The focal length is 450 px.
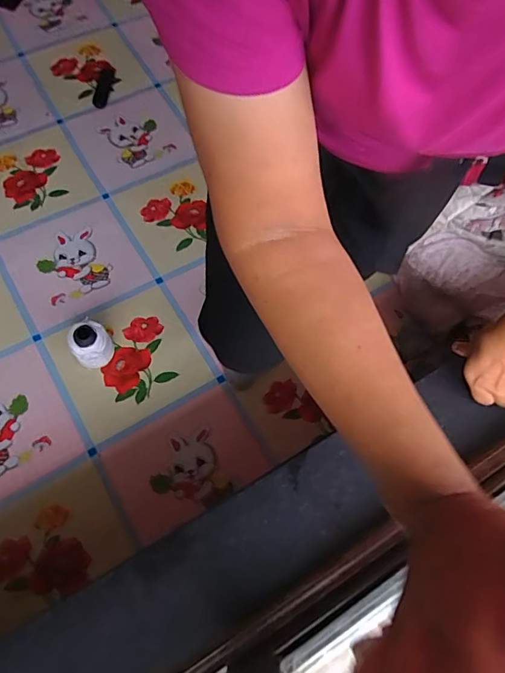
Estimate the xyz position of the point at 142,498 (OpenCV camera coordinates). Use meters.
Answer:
(-0.198, 0.293, 0.812)

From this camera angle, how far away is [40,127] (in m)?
1.086

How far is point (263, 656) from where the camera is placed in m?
0.470

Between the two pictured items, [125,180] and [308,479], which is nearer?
[308,479]

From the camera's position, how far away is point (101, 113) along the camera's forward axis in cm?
110.2

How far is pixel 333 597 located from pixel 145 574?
215mm

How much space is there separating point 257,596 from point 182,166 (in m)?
0.924

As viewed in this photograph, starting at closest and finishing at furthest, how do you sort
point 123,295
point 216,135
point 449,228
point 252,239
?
point 216,135, point 252,239, point 449,228, point 123,295

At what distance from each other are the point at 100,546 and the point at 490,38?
83.8cm

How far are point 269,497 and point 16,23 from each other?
4.222 ft

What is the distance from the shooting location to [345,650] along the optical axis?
49.1 cm

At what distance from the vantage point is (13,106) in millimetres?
1093

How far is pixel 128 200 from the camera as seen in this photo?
105.1 centimetres

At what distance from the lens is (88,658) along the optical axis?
0.480 m

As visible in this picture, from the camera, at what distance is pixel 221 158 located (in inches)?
11.04

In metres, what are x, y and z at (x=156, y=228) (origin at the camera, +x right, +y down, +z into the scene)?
(-0.221, -0.249, 1.037)

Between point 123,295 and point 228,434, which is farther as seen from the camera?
point 123,295

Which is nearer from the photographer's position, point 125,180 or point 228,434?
point 228,434

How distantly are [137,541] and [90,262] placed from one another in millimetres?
590

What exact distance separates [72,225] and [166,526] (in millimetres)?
684

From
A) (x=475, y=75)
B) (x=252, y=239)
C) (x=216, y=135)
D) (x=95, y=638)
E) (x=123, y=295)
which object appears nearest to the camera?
(x=475, y=75)

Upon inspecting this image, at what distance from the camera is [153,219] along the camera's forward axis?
41.05 inches

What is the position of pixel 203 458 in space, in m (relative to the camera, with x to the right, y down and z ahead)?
(-0.093, 0.232, 0.857)
